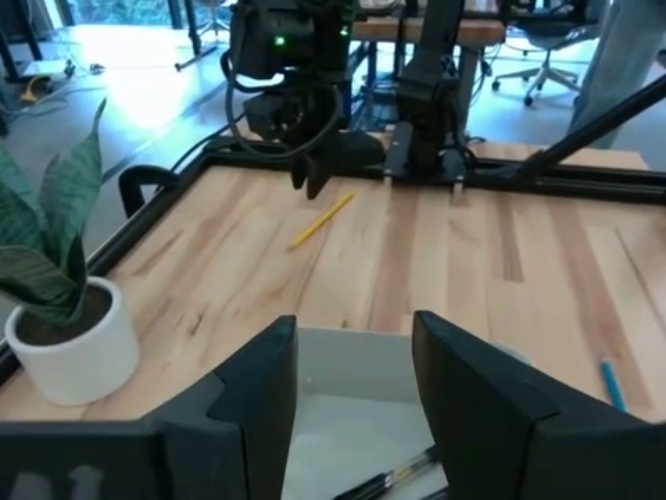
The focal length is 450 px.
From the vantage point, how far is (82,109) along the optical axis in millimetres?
3409

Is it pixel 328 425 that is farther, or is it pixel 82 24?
pixel 82 24

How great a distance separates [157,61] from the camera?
4228 mm

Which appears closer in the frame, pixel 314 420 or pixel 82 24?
pixel 314 420

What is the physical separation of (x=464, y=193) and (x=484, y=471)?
66.7 cm

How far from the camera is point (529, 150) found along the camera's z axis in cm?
80.9

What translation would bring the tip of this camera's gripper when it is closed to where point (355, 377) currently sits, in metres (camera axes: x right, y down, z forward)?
(0.015, 0.089, 0.279)

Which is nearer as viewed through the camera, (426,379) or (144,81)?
(426,379)

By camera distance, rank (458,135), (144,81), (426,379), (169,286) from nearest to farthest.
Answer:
(426,379) → (169,286) → (458,135) → (144,81)

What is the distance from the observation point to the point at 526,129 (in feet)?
9.88

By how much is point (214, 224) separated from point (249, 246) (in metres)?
0.08

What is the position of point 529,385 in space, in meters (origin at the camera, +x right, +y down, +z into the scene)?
(0.030, 0.021, 0.069)

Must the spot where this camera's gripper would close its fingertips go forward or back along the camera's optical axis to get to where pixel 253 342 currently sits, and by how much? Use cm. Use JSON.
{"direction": "back", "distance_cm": 2.2}

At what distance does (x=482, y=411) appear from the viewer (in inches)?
2.83

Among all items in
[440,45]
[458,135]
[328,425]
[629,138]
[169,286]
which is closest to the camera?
[328,425]

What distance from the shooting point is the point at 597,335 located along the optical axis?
46.7 cm

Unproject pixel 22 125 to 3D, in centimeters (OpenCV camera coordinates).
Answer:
(-225.8, -90.5, 314.5)

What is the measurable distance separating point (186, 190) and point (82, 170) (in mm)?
383

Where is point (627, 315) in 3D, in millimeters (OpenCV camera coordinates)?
(313, 70, 490)

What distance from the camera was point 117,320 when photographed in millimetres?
389

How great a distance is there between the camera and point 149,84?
3921 mm

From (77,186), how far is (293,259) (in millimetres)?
285

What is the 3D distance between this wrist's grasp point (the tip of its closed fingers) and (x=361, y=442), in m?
0.29

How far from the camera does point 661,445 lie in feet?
0.13

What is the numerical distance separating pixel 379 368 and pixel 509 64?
395.7 centimetres

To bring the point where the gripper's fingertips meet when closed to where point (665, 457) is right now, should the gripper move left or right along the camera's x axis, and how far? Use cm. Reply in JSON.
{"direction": "right", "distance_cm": 2.4}

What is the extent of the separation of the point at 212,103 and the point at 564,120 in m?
2.55
